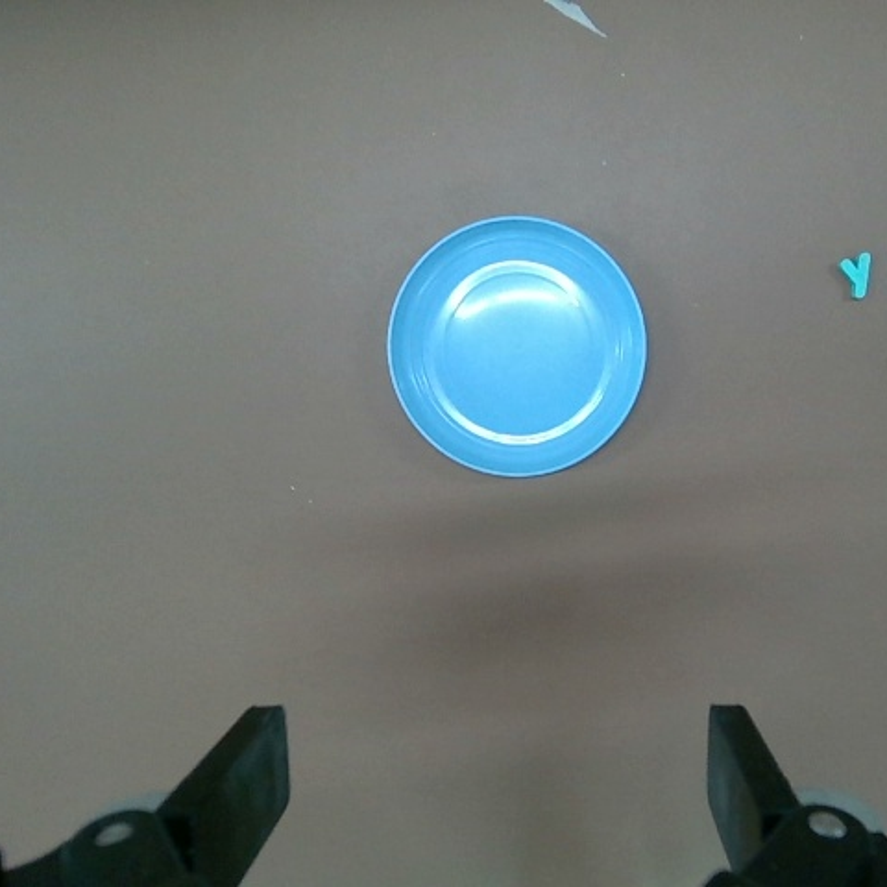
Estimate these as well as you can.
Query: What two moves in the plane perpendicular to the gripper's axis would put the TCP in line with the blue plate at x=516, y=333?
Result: left by 1.3 cm, up by 11.9 cm
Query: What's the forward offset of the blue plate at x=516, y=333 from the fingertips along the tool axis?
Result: 40.8 cm
